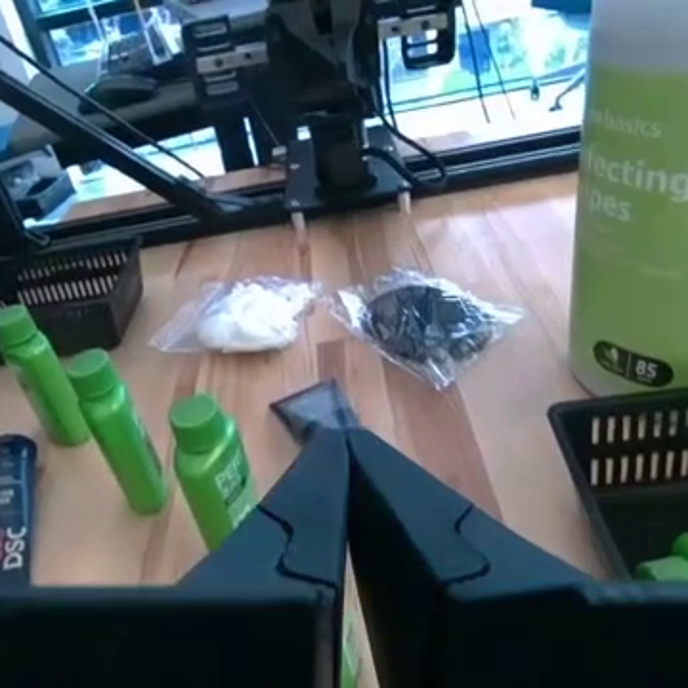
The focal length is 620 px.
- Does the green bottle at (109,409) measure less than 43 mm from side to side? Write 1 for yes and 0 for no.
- 1
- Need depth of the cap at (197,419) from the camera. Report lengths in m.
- 0.260 m
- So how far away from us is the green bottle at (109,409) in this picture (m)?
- 0.312 m
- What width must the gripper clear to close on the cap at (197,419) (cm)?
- 2.2 cm
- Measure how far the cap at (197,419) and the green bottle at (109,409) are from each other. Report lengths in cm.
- 7.3 cm
